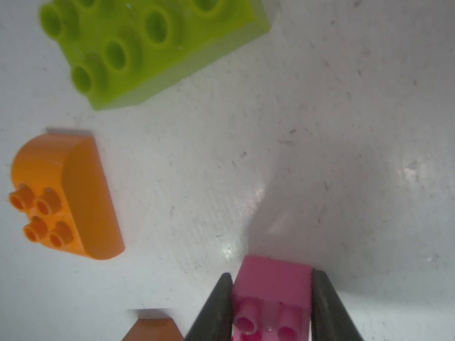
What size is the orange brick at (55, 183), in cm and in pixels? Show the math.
True size ≈ 5.6 cm
Endpoints: (42, 134), (75, 254)
Size in the image = √((75 − 42)² + (254 − 134)²) = 124 px
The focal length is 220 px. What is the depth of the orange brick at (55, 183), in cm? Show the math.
Depth = focal length × true size / size in the image = 220 × 5.6 / 124 = 9.9 cm
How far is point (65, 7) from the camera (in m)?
0.065
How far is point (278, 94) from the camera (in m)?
0.074
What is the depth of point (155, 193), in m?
0.102
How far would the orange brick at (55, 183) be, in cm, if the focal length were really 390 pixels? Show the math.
Depth = focal length × true size / size in the image = 390 × 5.6 / 124 = 17.6 cm
